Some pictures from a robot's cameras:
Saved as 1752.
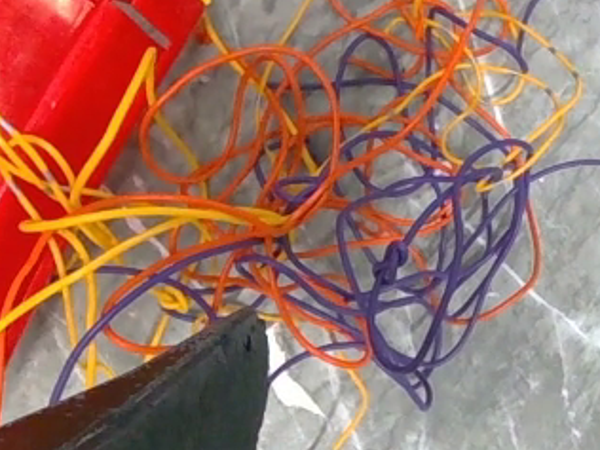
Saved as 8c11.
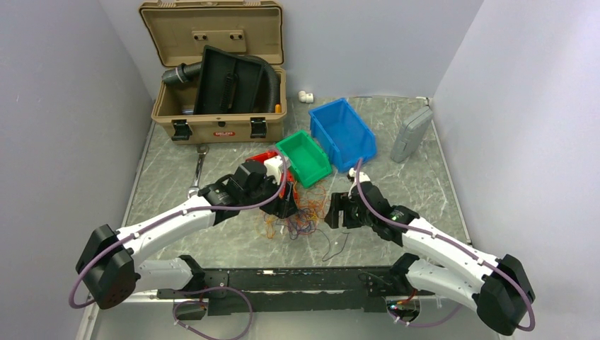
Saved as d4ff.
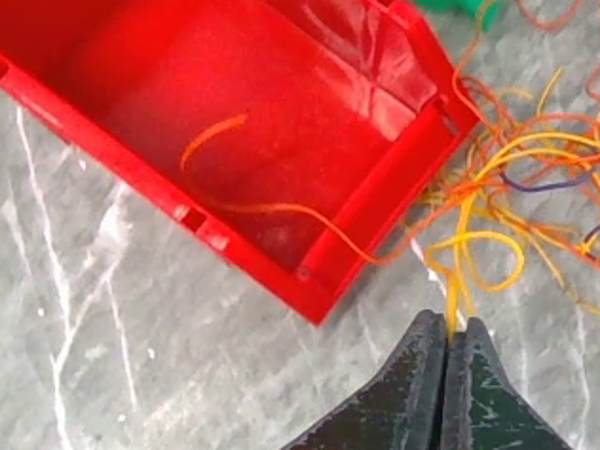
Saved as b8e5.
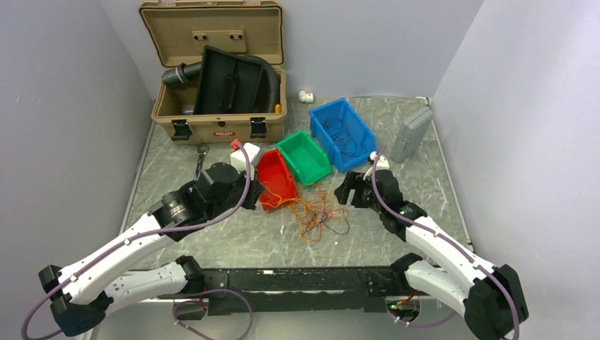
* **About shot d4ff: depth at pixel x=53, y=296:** 38.9 cm
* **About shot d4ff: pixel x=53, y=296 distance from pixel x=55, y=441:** 6.2 cm
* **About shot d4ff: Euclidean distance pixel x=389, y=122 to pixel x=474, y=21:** 6.9 cm
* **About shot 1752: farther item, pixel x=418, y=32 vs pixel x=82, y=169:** Pixel x=418, y=32
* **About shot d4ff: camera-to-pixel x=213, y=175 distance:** 39.3 cm
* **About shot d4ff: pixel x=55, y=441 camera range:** 37.7 cm
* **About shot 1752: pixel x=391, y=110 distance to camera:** 27.2 cm
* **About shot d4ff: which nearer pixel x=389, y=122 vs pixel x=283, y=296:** Pixel x=283, y=296
